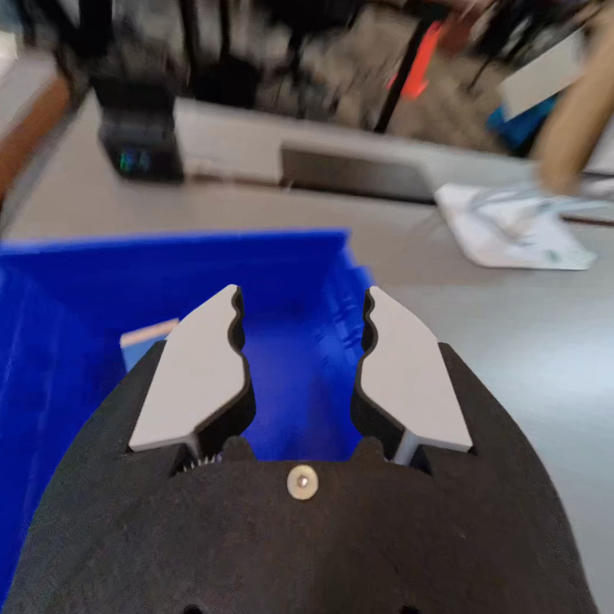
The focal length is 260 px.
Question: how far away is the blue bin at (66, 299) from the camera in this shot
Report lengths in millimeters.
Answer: Close to 174 millimeters.

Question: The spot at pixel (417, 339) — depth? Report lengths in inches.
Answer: I'd estimate 3.6 inches.

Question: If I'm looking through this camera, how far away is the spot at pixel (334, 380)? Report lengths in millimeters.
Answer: 229 millimeters.

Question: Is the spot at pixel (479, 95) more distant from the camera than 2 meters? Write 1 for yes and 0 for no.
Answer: 1

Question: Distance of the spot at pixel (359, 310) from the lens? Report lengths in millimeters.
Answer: It's about 188 millimeters away.

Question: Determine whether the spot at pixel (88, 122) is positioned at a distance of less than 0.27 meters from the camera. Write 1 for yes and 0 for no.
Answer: 0

